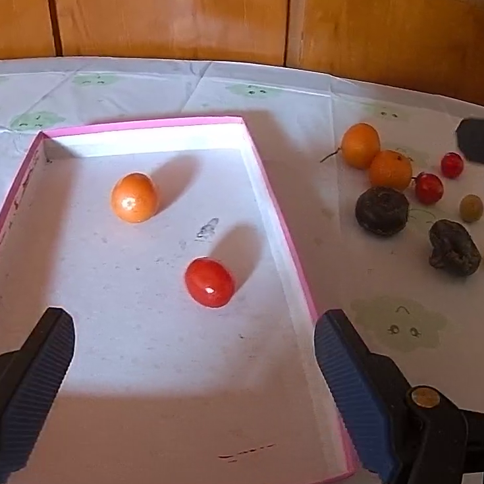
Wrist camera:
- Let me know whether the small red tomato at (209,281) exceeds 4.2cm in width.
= no
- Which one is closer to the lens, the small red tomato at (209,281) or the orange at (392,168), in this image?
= small red tomato
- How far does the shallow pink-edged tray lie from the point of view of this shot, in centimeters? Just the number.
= 18.5
